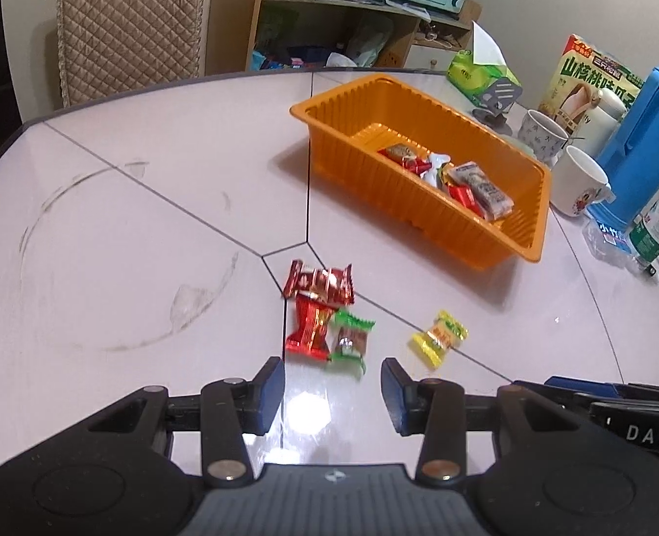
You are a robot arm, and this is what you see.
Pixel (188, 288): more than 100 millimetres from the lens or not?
yes
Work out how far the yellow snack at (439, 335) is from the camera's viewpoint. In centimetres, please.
28.1 centimetres or so.
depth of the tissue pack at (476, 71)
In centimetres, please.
It's roughly 62.8 centimetres from the lens.
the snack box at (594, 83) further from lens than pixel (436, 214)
yes
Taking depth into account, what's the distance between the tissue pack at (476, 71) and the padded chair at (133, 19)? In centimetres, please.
approx 89.5 centimetres
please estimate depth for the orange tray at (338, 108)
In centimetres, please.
Close to 39.4 centimetres.
